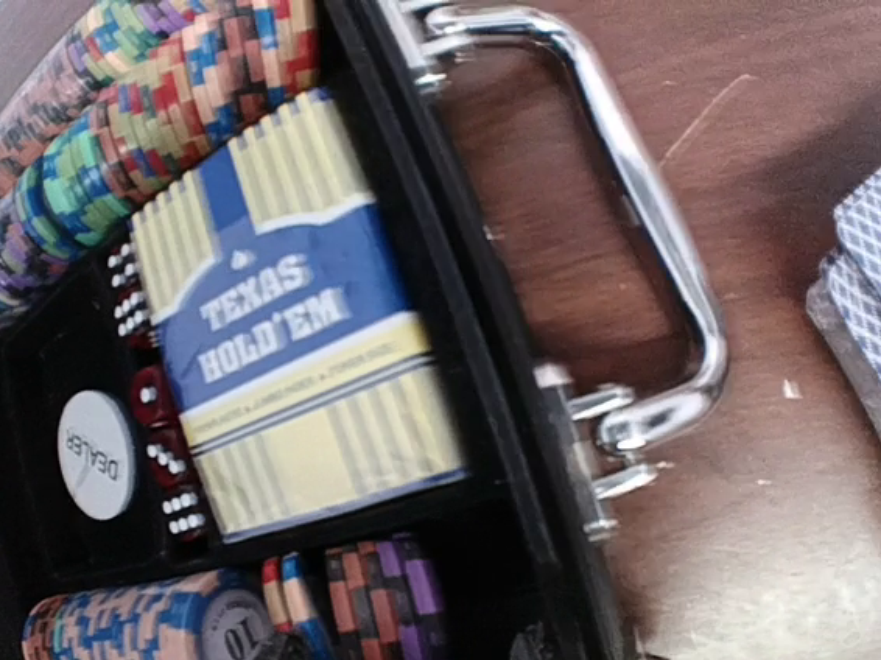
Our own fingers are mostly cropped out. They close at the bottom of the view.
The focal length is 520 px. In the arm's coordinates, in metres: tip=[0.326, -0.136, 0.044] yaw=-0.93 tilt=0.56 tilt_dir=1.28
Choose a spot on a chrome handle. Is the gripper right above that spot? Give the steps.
Chrome handle: pixel (652, 419)
Spot straight below the gripper: (421, 646)
Offset right in the picture ≈ 0.043 m
Offset up in the picture ≈ 0.046 m
Picture right, in the arm's axes = (cos(yaw), sin(yaw)) = (cos(-0.93), sin(-0.93)) = (0.598, -0.802)
Picture up, in the arm's axes = (-sin(yaw), cos(yaw)) = (0.802, 0.598)
Move = offset right * picture right + offset up * picture up = 0.043 * (0.598, -0.802) + 0.046 * (0.802, 0.598) = (0.063, -0.007) m
Target = tip + move = (0.326, -0.136) + (0.063, -0.007) = (0.389, -0.143) m
Length of the move = sqrt(0.063^2 + (-0.007)^2) = 0.063 m
Lined up (within 0.02 m)? 0.063 >= 0.02, so no
